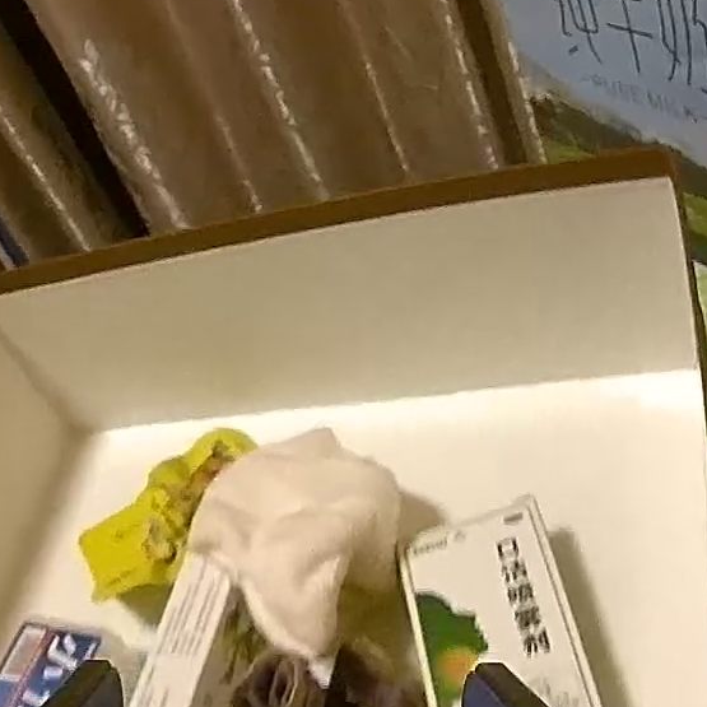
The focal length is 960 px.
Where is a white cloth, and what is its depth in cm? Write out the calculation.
Position in the image: (305, 519)
Edges: (245, 599), (363, 458)
Apparent span = √((363 - 245)² + (599 - 458)²) = 184 px
True span ≈ 7.3 cm
Depth = focal length × true span / apparent span = 960 × 7.3 / 184 = 38.1 cm
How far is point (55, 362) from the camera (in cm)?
48.9
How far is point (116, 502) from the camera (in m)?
0.486
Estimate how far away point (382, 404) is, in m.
0.456
